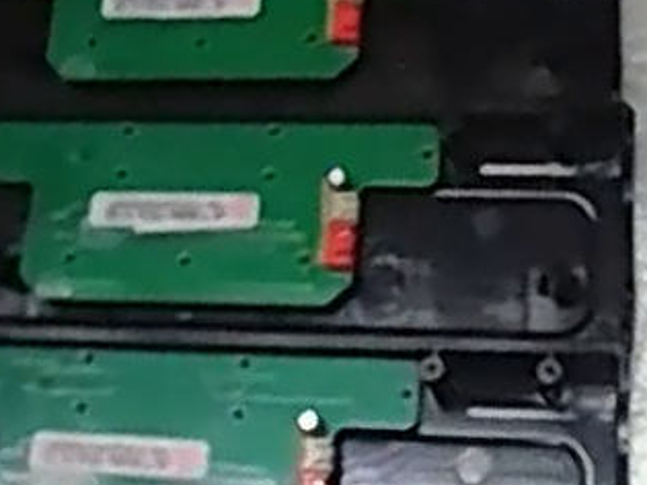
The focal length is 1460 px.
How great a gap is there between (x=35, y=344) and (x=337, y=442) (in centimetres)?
9.1

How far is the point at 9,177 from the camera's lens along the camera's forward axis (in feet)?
1.430

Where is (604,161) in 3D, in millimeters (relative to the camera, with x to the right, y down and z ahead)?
(79, -23, 408)

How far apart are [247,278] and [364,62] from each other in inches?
2.89

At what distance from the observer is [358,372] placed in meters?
0.393

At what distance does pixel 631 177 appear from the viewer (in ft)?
1.322

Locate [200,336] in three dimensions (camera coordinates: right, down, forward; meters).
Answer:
(-0.034, 0.026, 0.409)

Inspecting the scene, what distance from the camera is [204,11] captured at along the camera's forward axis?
442mm

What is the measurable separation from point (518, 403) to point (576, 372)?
1.7cm

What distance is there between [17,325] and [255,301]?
6.8 cm

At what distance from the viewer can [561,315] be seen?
0.400 m

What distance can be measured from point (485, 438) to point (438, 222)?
0.205ft

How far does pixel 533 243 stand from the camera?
1.335 feet

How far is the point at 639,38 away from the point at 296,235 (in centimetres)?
11.7

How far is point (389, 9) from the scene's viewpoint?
43.5 centimetres

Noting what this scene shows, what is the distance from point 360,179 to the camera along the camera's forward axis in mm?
411

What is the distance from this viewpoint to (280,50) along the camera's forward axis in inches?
16.89

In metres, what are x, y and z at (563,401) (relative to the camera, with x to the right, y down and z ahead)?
(0.063, 0.041, 0.383)
